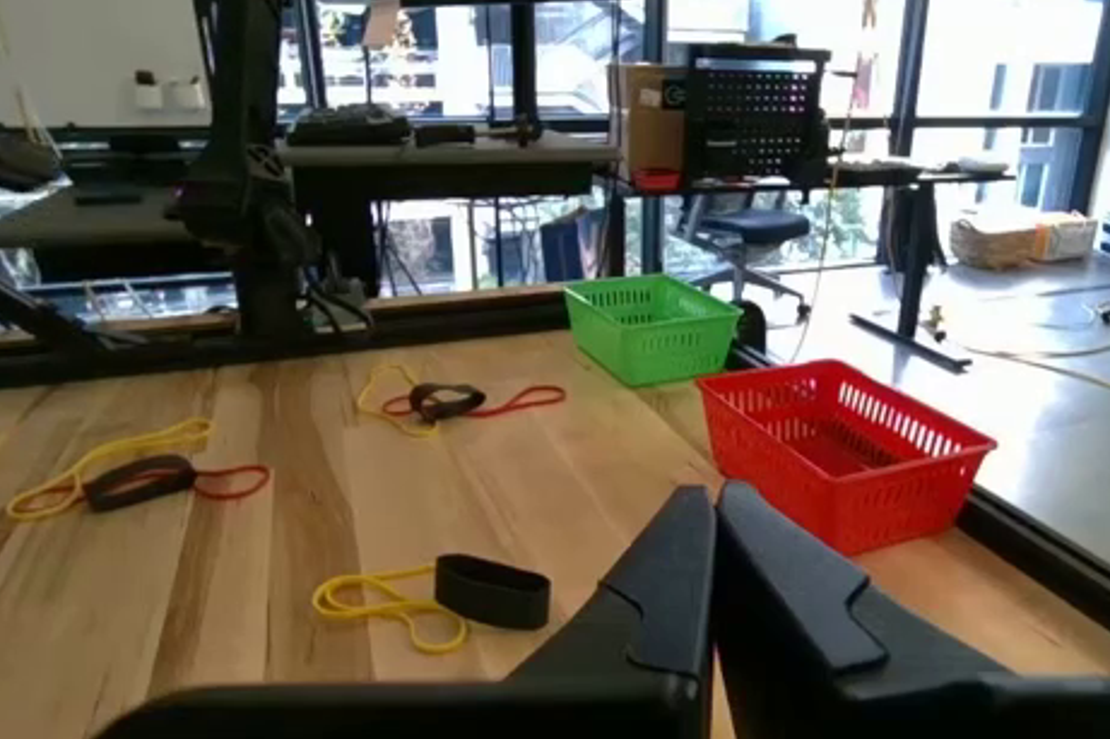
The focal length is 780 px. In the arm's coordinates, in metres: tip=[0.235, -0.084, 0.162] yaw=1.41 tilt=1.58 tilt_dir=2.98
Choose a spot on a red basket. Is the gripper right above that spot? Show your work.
Red basket: pixel (841, 427)
Going straight down, the gripper lands: below the image
Error right in the image: about 0.125 m
Error up in the image: about 0.389 m
Image right, in the arm's axes = (cos(yaw), sin(yaw)) = (cos(1.41), sin(1.41)) = (0.160, 0.987)
Image up, in the arm's axes = (-sin(yaw), cos(yaw)) = (-0.987, 0.160)
Move = error right * image right + error up * image up = 0.125 * (0.160, 0.987) + 0.389 * (-0.987, 0.160) = (-0.364, 0.186) m
Target = tip + move = (0.235, -0.084) + (-0.364, 0.186) = (-0.129, 0.102) m
Length of the move = sqrt((-0.364)^2 + 0.186^2) = 0.409 m
Lined up (within 0.02 m)? 0.409 >= 0.02, so no
